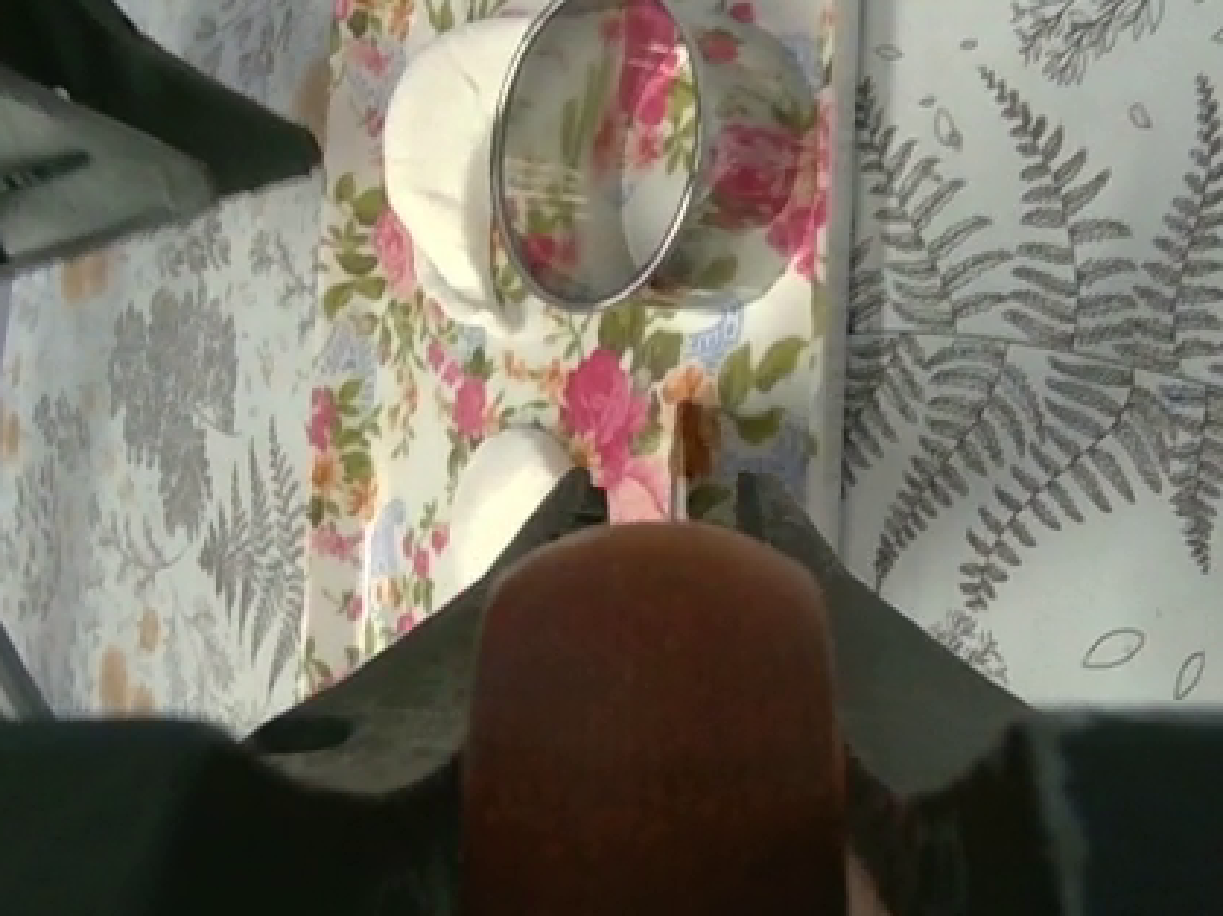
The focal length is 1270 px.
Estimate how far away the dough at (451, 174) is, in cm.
35.0
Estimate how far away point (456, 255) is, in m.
0.346
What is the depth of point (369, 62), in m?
0.403
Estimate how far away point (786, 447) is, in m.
0.262
